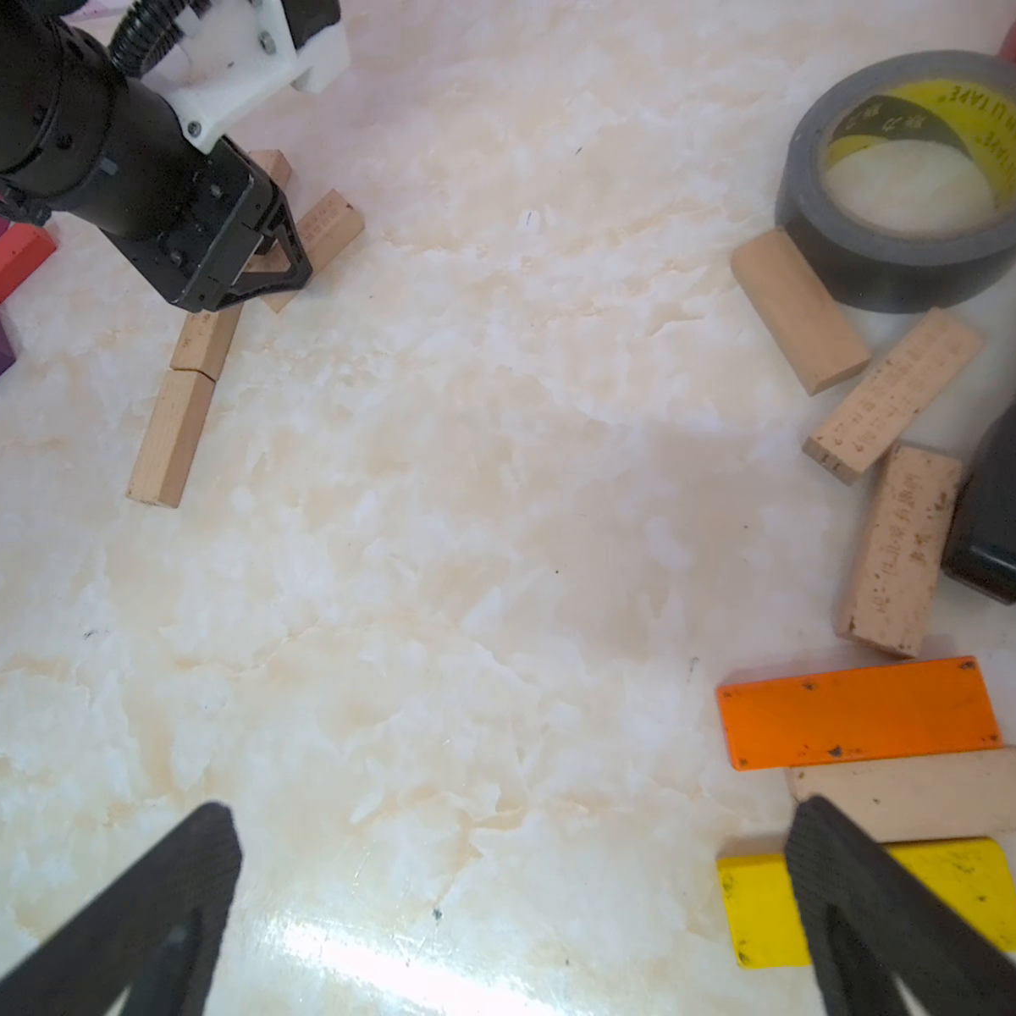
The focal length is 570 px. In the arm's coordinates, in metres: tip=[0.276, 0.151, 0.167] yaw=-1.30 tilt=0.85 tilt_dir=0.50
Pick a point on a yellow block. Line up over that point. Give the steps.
Yellow block: at (761, 905)
Where the gripper would land: (599, 778)
Error right in the image: about 0.056 m
Error up in the image: about -0.036 m
Image right, in the arm's axes = (cos(yaw), sin(yaw)) = (cos(-1.30), sin(-1.30)) = (0.267, -0.964)
Image up, in the arm's axes = (-sin(yaw), cos(yaw)) = (0.964, 0.267)
Move = error right * image right + error up * image up = 0.056 * (0.267, -0.964) + (-0.036) * (0.964, 0.267) = (-0.020, -0.064) m
New position = tip + move = (0.276, 0.151) + (-0.020, -0.064) = (0.256, 0.087) m
Length of the move = sqrt((-0.020)^2 + (-0.064)^2) = 0.067 m
Lined up before the move (within 0.02 m)? 0.067 >= 0.02, so no
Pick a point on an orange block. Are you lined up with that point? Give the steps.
Orange block: at (856, 712)
Where the gripper would land: (599, 778)
Error right in the image: about 0.096 m
Error up in the image: about 0.023 m
Image right, in the arm's axes = (cos(yaw), sin(yaw)) = (cos(-1.30), sin(-1.30)) = (0.267, -0.964)
Image up, in the arm's axes = (-sin(yaw), cos(yaw)) = (0.964, 0.267)
Move = error right * image right + error up * image up = 0.096 * (0.267, -0.964) + 0.023 * (0.964, 0.267) = (0.048, -0.086) m
New position = tip + move = (0.276, 0.151) + (0.048, -0.086) = (0.324, 0.065) m
Length of the move = sqrt(0.048^2 + (-0.086)^2) = 0.098 m
Lined up (within 0.02 m)? 0.098 >= 0.02, so no
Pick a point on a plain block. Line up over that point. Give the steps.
Plain block: at (927, 796)
Where the gripper would land: (599, 778)
Error right in the image: about 0.113 m
Error up in the image: about -0.002 m
Image right, in the arm's axes = (cos(yaw), sin(yaw)) = (cos(-1.30), sin(-1.30)) = (0.267, -0.964)
Image up, in the arm's axes = (-sin(yaw), cos(yaw)) = (0.964, 0.267)
Move = error right * image right + error up * image up = 0.113 * (0.267, -0.964) + (-0.002) * (0.964, 0.267) = (0.028, -0.109) m
New position = tip + move = (0.276, 0.151) + (0.028, -0.109) = (0.304, 0.042) m
Length of the move = sqrt(0.028^2 + (-0.109)^2) = 0.113 m
Lined up before the move (within 0.02 m)? 0.113 >= 0.02, so no
